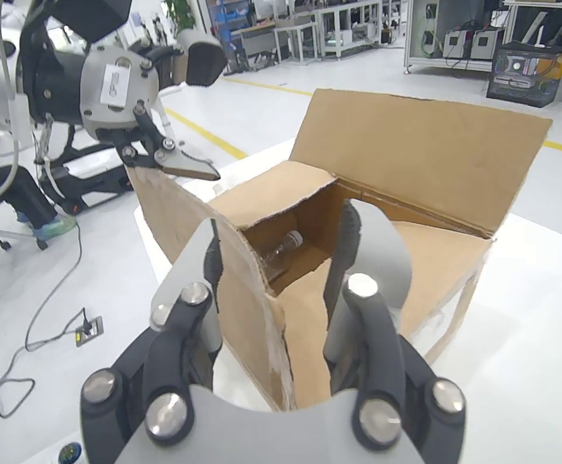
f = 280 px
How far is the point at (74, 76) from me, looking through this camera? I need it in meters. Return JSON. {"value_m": 0.214}
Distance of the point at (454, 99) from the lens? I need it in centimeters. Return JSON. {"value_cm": 249.7}
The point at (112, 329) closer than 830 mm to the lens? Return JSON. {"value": false}
